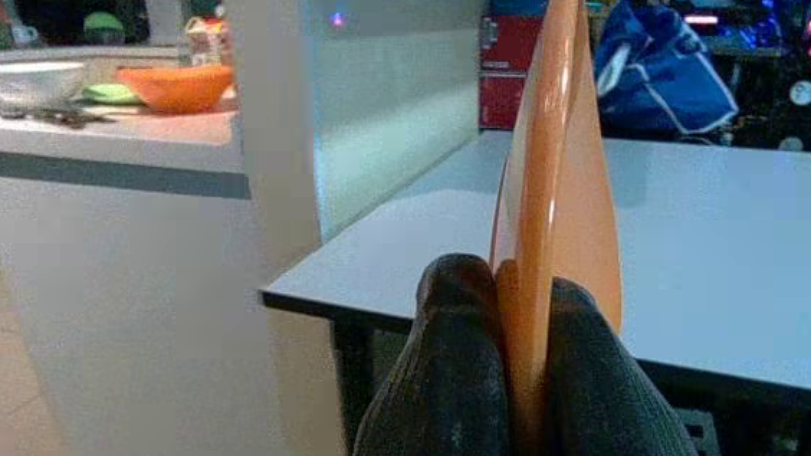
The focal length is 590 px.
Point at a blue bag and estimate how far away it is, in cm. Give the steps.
Location: (660, 85)
Opposite edges: (667, 7), (667, 131)
Span in pixels = 131 − 7 = 124 px
True span ≈ 22.4 cm
Depth = focal length × true span ÷ span in pixels = 590 × 22.4 ÷ 124 = 106.6 cm
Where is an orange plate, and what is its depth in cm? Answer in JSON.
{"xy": [171, 91], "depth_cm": 84.7}
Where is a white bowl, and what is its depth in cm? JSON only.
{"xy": [46, 84], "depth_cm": 91.0}
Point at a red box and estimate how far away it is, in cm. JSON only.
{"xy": [501, 85], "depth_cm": 108.0}
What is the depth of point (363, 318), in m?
0.46
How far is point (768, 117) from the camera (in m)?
1.20
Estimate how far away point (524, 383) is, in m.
0.07
